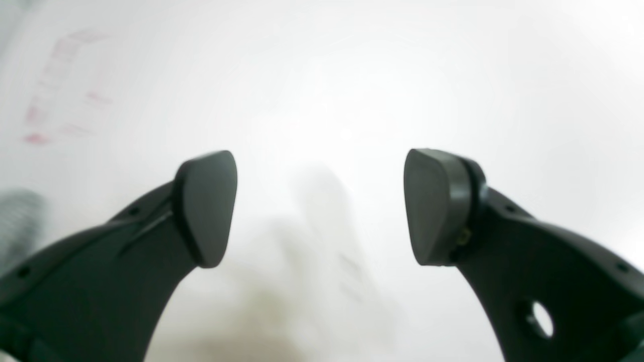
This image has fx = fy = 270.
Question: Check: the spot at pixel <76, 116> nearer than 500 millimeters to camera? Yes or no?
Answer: Yes.

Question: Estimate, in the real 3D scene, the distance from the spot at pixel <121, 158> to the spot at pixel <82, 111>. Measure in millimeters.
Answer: 83 millimeters.

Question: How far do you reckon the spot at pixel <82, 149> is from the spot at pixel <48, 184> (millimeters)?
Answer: 38 millimeters.

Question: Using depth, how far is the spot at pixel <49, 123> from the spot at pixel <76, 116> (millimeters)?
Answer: 28 millimeters.

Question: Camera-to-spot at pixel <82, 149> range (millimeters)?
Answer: 237 millimeters.

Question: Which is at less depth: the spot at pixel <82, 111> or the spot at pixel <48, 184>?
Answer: The spot at pixel <48, 184>.

